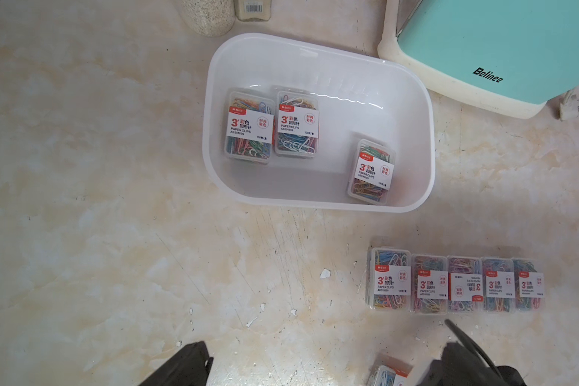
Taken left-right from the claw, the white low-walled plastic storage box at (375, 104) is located 7.6 cm right.
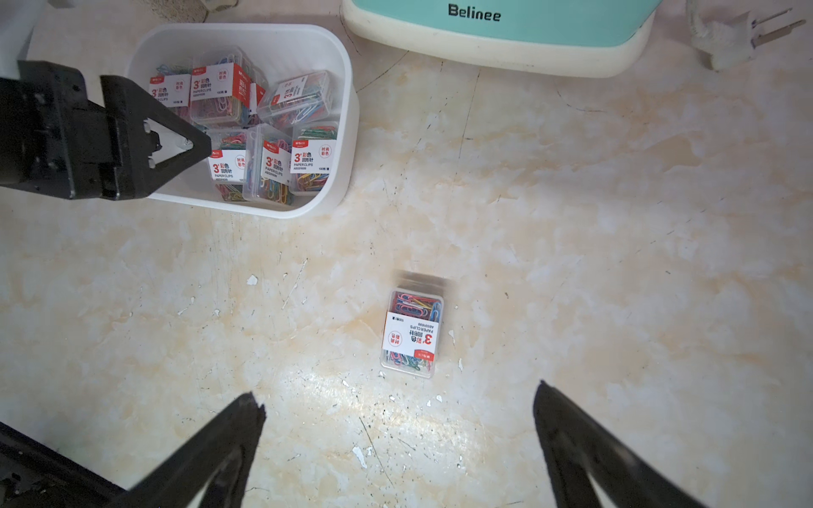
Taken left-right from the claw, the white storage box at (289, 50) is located 11.0 cm left.
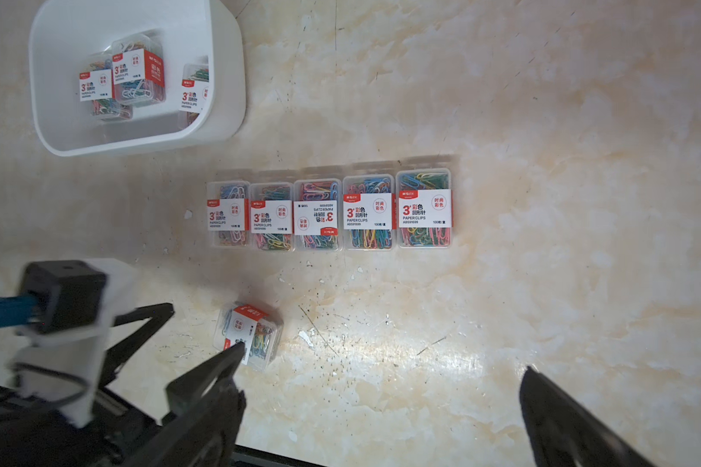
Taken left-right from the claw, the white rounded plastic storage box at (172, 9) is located 24.1 cm left.
